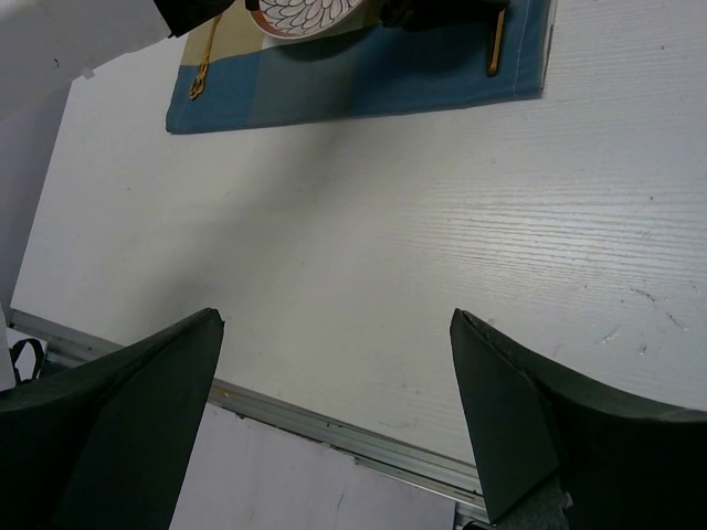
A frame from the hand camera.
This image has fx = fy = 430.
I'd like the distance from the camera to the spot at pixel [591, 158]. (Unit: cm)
31.8

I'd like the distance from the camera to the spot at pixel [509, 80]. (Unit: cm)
35.6

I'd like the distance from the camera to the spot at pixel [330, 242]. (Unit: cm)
41.7

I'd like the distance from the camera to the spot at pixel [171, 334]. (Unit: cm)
11.5

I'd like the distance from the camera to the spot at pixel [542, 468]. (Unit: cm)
7.9

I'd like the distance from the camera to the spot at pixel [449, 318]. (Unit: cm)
34.8

